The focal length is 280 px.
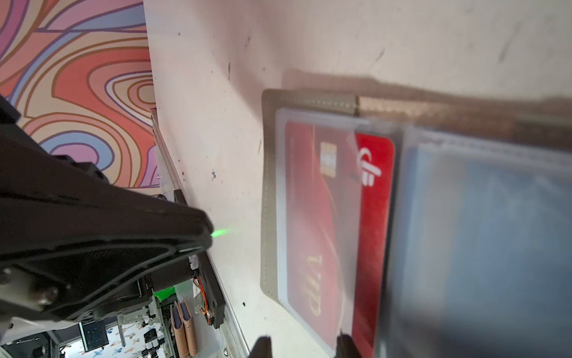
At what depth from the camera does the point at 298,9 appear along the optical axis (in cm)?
11.2

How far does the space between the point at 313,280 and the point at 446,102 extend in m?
0.104

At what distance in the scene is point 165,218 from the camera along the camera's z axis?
106mm

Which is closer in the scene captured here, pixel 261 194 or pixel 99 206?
pixel 99 206

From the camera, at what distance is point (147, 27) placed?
17.02 inches

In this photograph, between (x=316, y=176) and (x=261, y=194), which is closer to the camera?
(x=316, y=176)

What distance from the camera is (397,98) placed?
81 mm

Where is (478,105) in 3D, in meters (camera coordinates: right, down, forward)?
(0.044, -0.016, 0.062)

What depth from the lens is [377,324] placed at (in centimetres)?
10.5

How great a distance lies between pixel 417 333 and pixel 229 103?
0.556ft

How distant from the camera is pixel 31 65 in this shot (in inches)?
18.57

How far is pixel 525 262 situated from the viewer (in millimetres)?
56

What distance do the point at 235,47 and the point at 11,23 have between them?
1.519ft

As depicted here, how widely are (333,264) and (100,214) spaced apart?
0.091m

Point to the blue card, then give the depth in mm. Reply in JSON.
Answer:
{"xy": [547, 244], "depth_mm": 52}

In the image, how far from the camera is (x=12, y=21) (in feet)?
1.430

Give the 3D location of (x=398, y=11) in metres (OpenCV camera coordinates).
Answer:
(0.030, -0.041, 0.074)

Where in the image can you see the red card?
[308, 218]
